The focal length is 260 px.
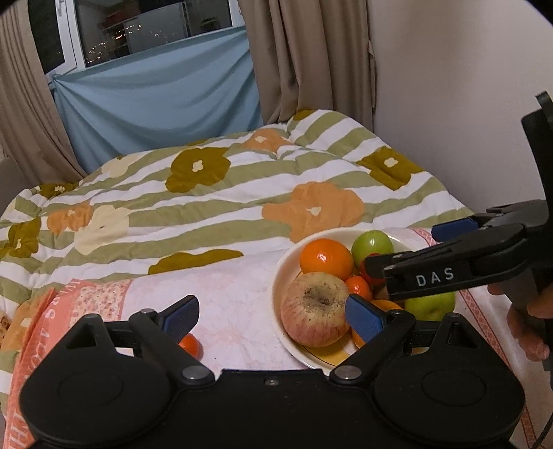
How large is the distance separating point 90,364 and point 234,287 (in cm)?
26.9

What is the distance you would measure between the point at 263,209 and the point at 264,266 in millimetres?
391

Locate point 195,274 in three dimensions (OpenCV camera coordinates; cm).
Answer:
(-10.7, 4.8, 34.8)

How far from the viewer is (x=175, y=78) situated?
1.111 m

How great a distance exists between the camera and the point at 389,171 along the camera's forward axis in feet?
2.600

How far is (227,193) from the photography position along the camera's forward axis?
0.788 m

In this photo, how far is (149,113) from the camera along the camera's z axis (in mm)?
1191

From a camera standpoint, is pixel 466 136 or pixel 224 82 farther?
pixel 224 82

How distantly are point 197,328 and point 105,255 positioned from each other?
584 millimetres

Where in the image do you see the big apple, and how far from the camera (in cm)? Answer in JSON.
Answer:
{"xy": [315, 307], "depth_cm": 21.3}

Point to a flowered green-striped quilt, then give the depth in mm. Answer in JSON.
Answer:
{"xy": [242, 193], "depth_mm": 778}

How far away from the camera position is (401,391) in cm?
5.0

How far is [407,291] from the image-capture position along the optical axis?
127mm

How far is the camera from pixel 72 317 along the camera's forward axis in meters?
0.299

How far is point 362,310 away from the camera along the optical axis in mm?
120

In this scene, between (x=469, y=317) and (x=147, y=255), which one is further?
(x=147, y=255)

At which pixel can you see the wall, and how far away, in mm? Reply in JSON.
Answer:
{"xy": [449, 104], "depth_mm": 711}

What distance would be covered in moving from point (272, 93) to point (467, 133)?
0.890 m

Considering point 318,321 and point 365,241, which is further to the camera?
point 365,241

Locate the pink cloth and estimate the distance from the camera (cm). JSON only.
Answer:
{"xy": [225, 304], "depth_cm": 30.4}

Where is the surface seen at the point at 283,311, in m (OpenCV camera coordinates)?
(0.010, 0.064, 0.228)
